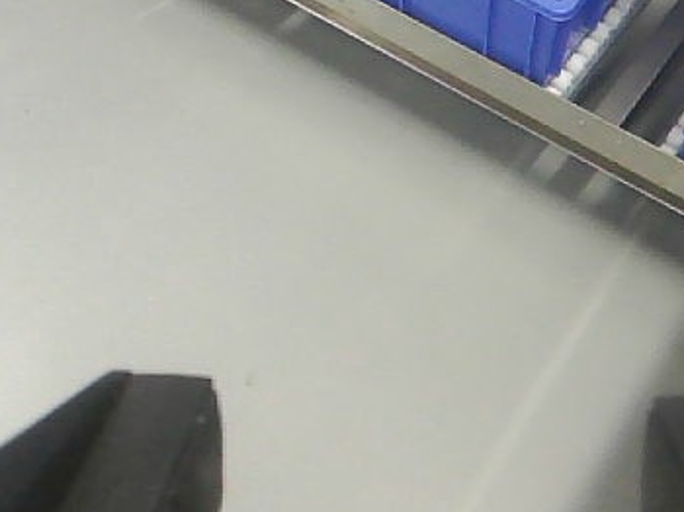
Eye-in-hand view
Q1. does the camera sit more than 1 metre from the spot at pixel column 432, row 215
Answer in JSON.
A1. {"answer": true}

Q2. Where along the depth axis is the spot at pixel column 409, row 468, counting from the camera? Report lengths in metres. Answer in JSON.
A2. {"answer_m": 1.13}

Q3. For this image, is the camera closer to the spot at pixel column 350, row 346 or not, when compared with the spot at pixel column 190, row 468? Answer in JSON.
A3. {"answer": false}

